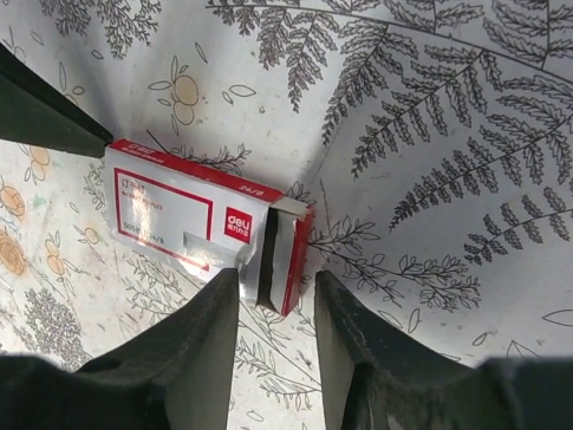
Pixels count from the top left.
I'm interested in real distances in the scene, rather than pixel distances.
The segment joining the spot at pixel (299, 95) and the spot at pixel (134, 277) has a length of 12 centimetres.
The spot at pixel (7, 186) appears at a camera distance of 23 centimetres.
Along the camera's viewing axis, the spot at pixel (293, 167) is 14 centimetres out.
